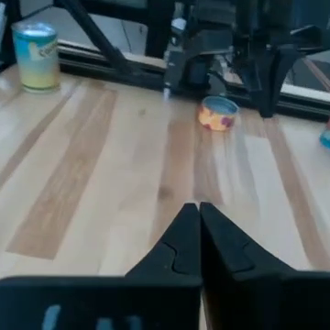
gripper aperture needed for the small orange can at pixel column 217, row 114?
A) 6.4 cm
B) 10.9 cm
Answer: A) 6.4 cm
How far does the camera sit from the small orange can at pixel column 217, row 114?
A) 482.8 cm
B) 226.6 cm
C) 49.9 cm
D) 106.3 cm
Answer: C) 49.9 cm
